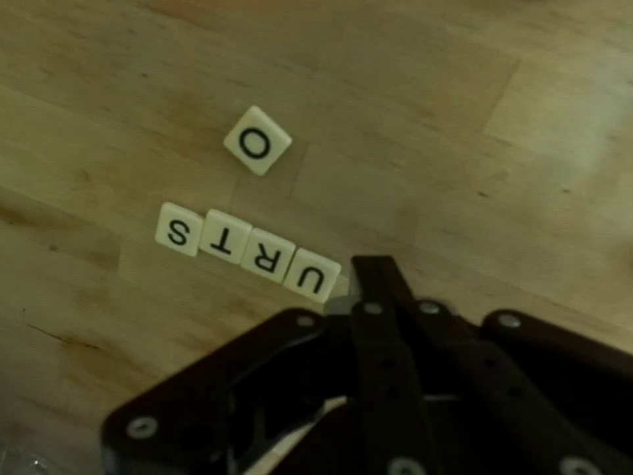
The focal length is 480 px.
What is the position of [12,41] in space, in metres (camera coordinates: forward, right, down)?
(0.174, -0.114, -0.074)

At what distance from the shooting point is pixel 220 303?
8.36 inches

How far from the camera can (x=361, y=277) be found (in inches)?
5.94

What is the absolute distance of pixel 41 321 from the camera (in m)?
0.24

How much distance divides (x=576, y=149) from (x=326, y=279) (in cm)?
9.7

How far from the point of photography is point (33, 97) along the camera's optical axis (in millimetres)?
183

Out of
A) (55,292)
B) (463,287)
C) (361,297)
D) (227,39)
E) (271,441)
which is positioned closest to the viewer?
(271,441)

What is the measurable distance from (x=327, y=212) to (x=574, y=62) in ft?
0.29

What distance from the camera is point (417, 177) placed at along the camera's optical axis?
0.17 metres

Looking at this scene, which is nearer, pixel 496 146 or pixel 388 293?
pixel 388 293

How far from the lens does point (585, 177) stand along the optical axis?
0.16m

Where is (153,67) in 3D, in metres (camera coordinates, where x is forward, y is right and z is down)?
(0.169, -0.058, -0.061)

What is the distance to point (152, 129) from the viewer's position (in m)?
0.18

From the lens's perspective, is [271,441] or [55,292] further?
[55,292]

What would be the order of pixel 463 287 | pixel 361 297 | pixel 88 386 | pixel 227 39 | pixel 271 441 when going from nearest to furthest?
pixel 271 441 → pixel 361 297 → pixel 227 39 → pixel 463 287 → pixel 88 386

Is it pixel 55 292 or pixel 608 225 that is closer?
pixel 608 225

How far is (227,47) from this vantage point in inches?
6.35

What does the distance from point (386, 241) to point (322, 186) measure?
1.25 inches

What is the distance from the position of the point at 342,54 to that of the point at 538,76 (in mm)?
59

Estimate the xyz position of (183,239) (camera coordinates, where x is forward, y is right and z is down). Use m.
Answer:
(0.199, -0.056, 0.001)

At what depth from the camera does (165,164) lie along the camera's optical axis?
18.6 cm

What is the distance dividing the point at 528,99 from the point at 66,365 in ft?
0.82

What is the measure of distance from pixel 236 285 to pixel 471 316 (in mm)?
96
